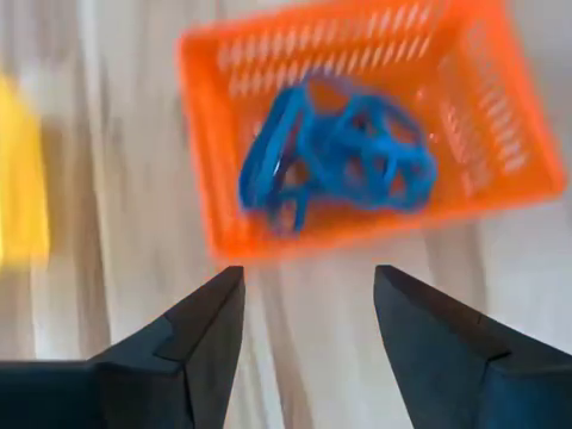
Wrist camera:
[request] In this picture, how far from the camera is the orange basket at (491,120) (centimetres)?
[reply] 19.5
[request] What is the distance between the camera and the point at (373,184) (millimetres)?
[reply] 203
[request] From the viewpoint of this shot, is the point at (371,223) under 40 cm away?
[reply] Yes.
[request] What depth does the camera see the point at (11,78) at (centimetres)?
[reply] 24.2
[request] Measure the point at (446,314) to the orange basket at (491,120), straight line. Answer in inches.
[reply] 6.1
